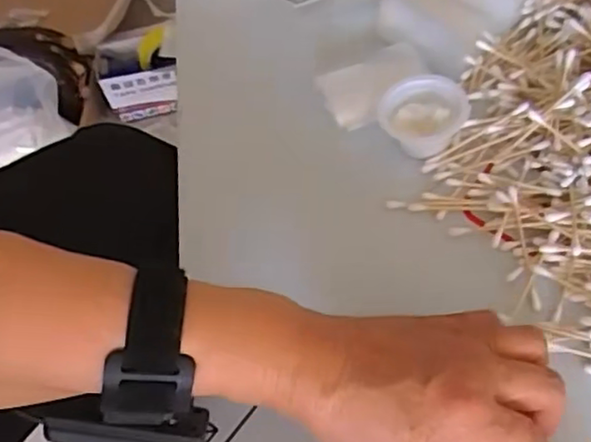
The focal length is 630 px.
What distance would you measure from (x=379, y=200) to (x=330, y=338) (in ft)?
0.437

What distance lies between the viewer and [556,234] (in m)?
0.355

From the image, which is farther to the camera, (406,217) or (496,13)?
(496,13)

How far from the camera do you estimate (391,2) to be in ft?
1.473

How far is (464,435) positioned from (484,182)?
17.5cm

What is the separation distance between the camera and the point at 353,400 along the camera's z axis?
26.0 cm

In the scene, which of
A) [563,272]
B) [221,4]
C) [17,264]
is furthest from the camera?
[221,4]

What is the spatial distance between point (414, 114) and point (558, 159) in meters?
0.093

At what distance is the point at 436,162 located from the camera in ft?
1.302

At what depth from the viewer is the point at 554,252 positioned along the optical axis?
350 millimetres

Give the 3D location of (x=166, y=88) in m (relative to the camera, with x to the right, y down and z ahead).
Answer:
(-0.197, -0.203, 0.994)

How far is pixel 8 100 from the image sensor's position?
2.824 feet

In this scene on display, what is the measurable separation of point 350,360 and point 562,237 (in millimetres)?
163

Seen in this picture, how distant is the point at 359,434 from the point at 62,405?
13.1cm

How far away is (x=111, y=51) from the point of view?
99.6cm

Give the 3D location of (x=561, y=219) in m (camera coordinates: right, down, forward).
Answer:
(0.152, -0.001, 0.353)

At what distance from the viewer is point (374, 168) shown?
1.327ft

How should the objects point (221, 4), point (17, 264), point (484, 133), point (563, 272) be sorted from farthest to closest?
point (221, 4) → point (484, 133) → point (563, 272) → point (17, 264)

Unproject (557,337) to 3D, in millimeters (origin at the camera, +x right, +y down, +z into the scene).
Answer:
(143, 64, 335)

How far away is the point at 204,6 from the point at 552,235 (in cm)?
32.9

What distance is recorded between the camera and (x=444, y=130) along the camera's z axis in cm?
38.8

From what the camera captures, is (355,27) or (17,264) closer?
(17,264)

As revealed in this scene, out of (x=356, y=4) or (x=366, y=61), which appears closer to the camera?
(x=366, y=61)
